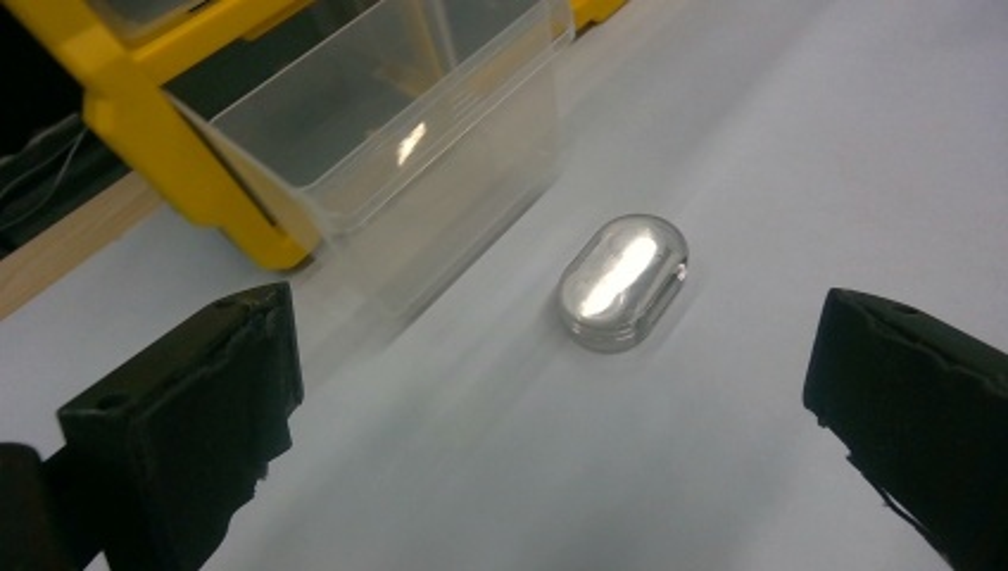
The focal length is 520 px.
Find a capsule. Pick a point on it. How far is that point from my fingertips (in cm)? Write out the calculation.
Where the fingertips would meet: at (548, 320), depth ≈ 11.4 cm
Capsule: at (624, 277), depth ≈ 21.2 cm
Forward = object depth - fingertip depth = 21.2 - 11.4 = 9.8 cm
Right of the fingertips ≈ 4.0 cm
Down from the fingertips ≈ -1.1 cm
Total distance = sqrt(forward^2 + right^2 + down^2) = sqrt(9.8^2 + 4.0^2 + (-1.1)^2) = 10.6 cm
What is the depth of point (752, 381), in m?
0.198
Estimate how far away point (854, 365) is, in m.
0.077
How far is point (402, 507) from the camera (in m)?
0.198
